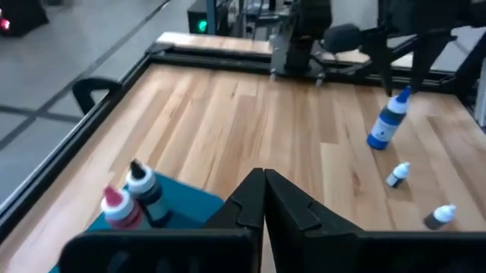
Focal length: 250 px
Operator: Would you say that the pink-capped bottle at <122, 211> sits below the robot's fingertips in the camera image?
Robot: Yes.
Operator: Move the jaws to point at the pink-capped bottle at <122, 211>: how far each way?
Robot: The move is 5.3 inches left and 3.9 inches down.
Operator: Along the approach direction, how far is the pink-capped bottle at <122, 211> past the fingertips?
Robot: 4.4 inches forward.
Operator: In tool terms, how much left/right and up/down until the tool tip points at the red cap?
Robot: 5.5 inches left and 3.2 inches down, roughly.
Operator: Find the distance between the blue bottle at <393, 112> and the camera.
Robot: Roughly 14.8 inches from the viewpoint.
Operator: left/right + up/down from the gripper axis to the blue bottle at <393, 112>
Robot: The in-plane displacement from the gripper axis to the blue bottle at <393, 112> amounts to 8.6 inches right and 1.4 inches down.
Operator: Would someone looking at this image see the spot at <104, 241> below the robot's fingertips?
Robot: Yes.
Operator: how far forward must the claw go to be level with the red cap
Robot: About 4.4 inches.
